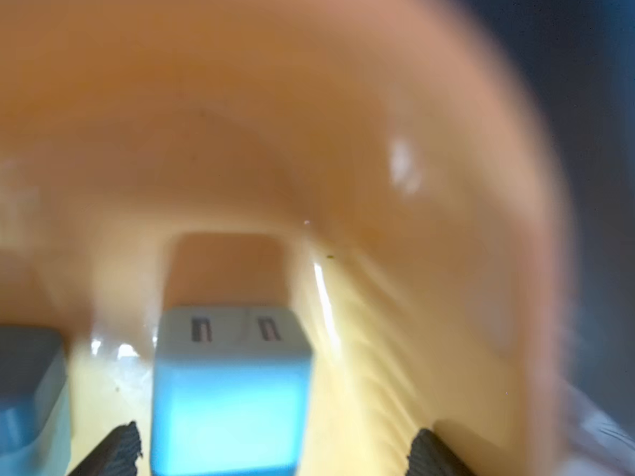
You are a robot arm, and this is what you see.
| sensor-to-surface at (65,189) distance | 8.4cm |
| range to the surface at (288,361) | 8.4cm |
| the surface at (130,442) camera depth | 8.6cm |
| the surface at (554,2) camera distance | 10.3cm |
